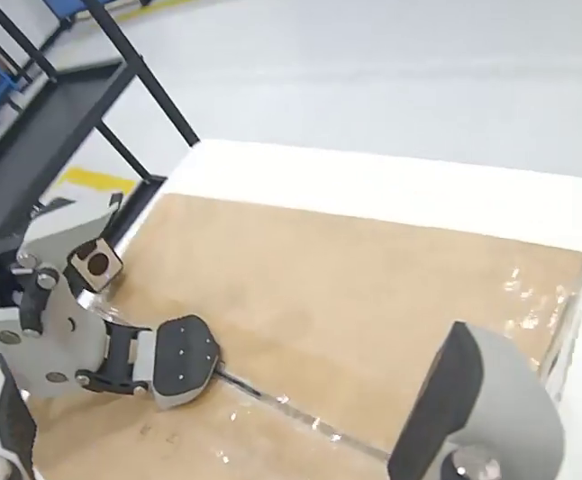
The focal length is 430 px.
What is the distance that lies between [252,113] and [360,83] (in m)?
0.44

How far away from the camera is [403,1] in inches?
73.95

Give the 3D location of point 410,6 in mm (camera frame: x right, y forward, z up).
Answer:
(449, 1835, 884)

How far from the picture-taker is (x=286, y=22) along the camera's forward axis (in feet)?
7.14

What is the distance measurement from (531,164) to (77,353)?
1219mm

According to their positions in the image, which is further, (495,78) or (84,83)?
(495,78)

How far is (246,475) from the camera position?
0.676ft

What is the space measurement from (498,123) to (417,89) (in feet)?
1.05

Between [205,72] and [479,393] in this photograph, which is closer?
[479,393]

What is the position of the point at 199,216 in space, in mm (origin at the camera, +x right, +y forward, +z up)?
(-74, 346, 16)

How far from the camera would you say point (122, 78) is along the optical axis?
0.76 meters

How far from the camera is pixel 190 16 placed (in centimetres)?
273.5

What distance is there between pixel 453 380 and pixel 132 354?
8.90 inches

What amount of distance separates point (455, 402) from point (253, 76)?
207.0 centimetres

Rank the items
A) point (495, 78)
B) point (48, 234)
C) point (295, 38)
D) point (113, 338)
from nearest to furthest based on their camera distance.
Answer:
point (48, 234) → point (113, 338) → point (495, 78) → point (295, 38)

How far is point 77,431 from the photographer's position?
0.26 m

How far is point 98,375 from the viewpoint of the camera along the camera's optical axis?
0.789 ft

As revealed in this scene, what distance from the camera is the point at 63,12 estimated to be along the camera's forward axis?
10.834 feet

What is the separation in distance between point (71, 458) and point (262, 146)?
1.605 ft

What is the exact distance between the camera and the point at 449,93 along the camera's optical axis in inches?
57.22

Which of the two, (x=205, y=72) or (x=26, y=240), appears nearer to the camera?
(x=26, y=240)

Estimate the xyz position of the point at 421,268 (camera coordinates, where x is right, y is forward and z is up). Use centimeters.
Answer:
(6.8, 24.2, -1.7)

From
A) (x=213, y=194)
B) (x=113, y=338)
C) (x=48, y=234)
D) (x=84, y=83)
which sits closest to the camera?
(x=48, y=234)
